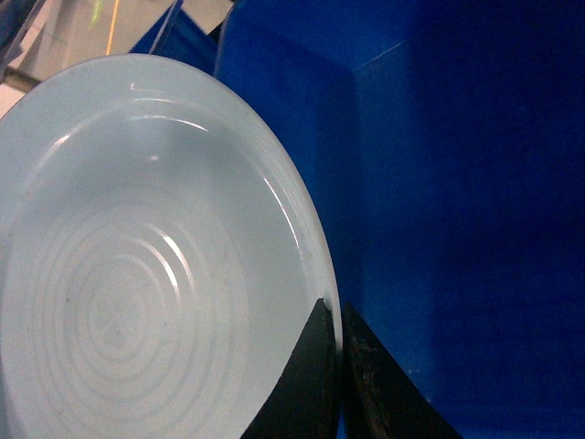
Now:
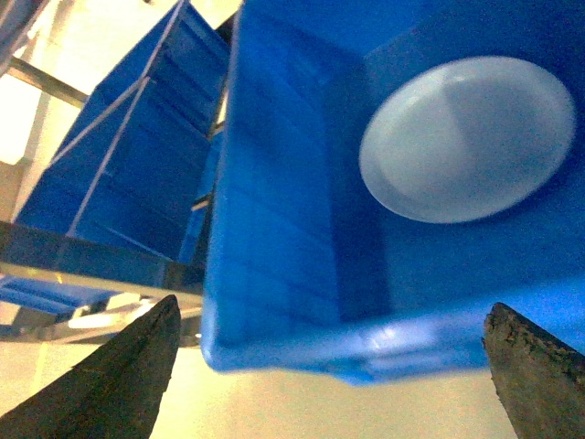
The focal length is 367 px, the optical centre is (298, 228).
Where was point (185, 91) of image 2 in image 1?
hidden
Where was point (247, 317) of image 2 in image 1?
hidden
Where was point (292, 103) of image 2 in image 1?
[281, 121]
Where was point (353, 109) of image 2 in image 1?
[346, 122]
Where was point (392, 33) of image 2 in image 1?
[385, 42]
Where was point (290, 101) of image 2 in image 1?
[279, 119]
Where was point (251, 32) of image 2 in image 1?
[237, 49]
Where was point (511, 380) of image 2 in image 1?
on the gripper
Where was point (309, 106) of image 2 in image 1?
[300, 121]
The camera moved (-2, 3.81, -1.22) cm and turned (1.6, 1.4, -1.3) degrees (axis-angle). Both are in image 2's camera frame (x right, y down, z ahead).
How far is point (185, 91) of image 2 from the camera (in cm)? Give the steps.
Match in image 1: hidden, so can't triangulate
Depth by eye: about 76.9 cm
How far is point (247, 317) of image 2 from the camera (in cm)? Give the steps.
Match in image 1: hidden, so can't triangulate
Depth by eye: about 26.0 cm
